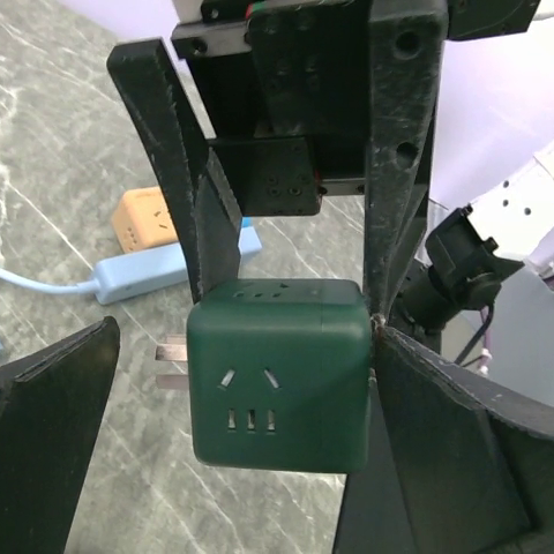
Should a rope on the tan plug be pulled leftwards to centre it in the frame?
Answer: no
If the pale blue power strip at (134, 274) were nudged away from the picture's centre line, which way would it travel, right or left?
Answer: left
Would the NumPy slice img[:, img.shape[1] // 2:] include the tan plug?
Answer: no
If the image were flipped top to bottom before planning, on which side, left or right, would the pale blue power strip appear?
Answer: left
